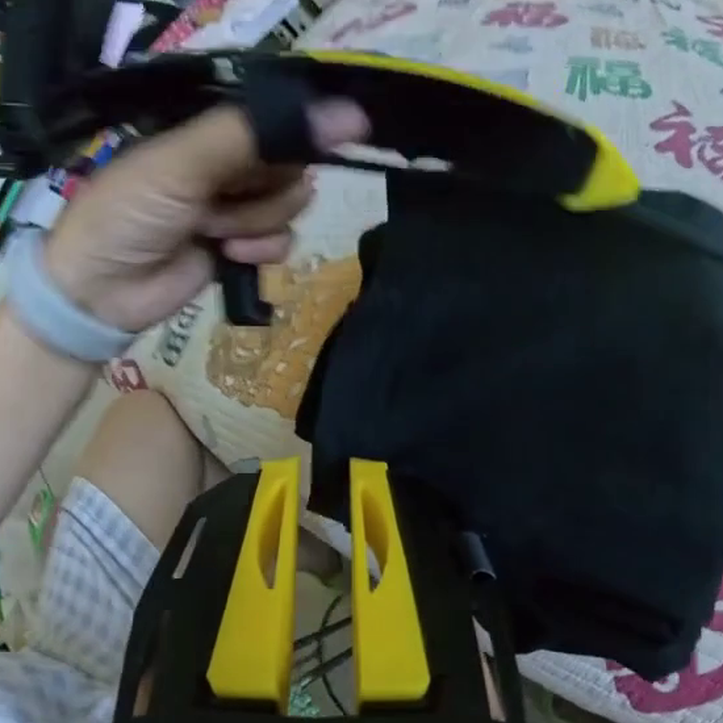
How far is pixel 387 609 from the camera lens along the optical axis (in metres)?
0.062

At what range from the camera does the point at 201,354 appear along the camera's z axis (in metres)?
0.452

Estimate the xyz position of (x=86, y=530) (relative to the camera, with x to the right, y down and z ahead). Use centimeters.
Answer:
(-29.8, 16.3, 29.7)

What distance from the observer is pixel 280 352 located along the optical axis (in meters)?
0.390

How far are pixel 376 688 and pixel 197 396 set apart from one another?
0.438 metres

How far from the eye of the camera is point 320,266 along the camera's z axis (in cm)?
40.9

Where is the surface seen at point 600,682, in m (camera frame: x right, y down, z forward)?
(0.184, 0.209, 0.164)

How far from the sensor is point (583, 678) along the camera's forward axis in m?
0.173

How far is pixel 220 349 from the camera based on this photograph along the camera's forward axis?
43.8cm

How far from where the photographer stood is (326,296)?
38.8 cm

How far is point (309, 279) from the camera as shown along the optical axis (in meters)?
0.408

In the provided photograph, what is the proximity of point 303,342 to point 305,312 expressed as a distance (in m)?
0.036

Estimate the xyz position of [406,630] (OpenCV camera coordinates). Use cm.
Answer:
(1.0, 5.0, 5.7)

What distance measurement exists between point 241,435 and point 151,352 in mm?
250

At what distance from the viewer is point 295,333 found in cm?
39.0
